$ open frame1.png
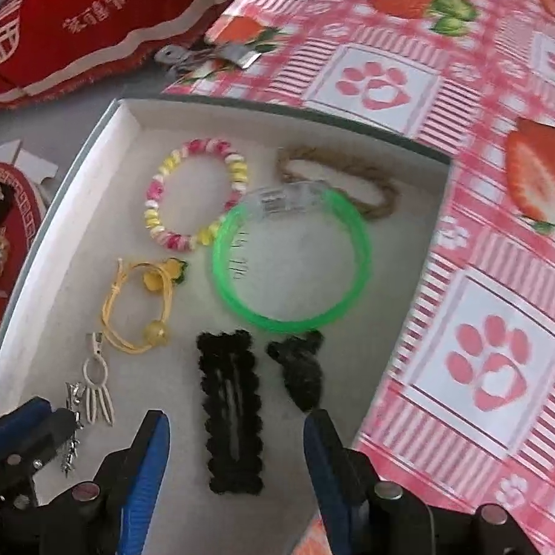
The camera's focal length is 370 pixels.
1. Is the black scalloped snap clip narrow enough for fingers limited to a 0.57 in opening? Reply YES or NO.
NO
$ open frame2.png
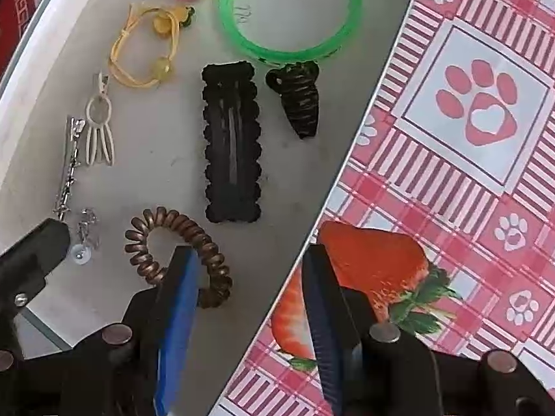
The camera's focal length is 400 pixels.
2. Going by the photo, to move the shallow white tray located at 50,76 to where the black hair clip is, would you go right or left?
right
